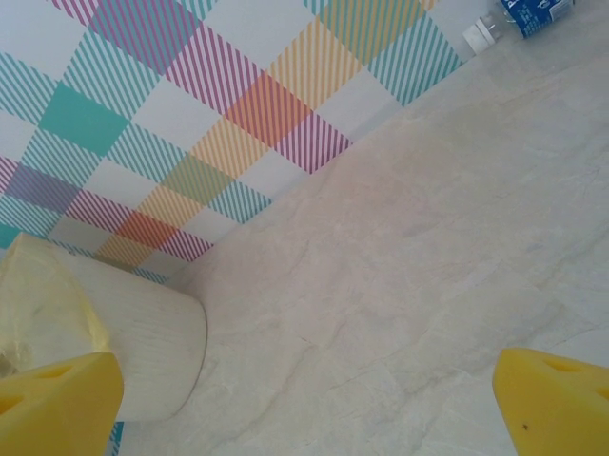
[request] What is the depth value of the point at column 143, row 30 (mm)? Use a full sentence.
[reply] From where the picture was taken, the point at column 143, row 30 is about 408 millimetres away.
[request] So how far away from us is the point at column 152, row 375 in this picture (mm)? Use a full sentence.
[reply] The estimated depth of the point at column 152, row 375 from the camera is 551 millimetres.
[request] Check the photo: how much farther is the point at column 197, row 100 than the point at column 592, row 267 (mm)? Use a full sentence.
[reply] Depth-wise, the point at column 197, row 100 exceeds the point at column 592, row 267 by 203 millimetres.
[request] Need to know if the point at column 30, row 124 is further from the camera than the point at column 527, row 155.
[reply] yes
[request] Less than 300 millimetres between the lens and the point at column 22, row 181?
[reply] no
